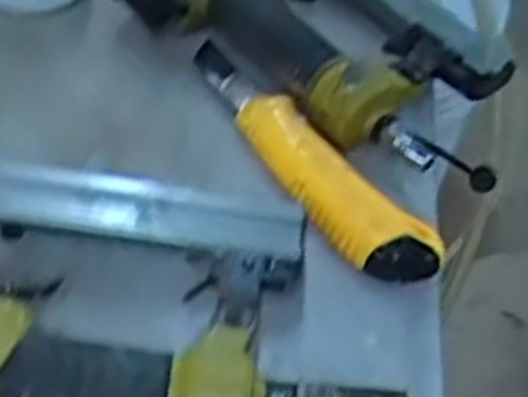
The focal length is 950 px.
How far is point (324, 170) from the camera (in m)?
0.48
